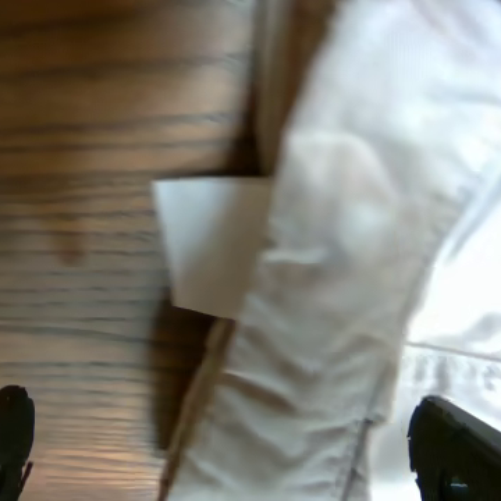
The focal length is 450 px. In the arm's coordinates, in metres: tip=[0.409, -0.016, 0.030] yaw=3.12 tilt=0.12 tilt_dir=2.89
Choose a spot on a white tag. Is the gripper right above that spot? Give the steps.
White tag: at (212, 244)
Where the gripper would land: (207, 312)
Error right in the image: about 0.002 m
Error up in the image: about 0.021 m
Image right, in the arm's axes = (cos(yaw), sin(yaw)) = (cos(3.12), sin(3.12)) = (-1.000, 0.022)
Image up, in the arm's axes = (-sin(yaw), cos(yaw)) = (-0.022, -1.000)
Move = error right * image right + error up * image up = 0.002 * (-1.000, 0.022) + 0.021 * (-0.022, -1.000) = (-0.002, -0.021) m
New position = tip + move = (0.409, -0.016) + (-0.002, -0.021) = (0.407, -0.037) m
Distance to move = sqrt((-0.002)^2 + (-0.021)^2) = 0.021 m
Lined up (within 0.02 m)? 0.021 >= 0.02, so no
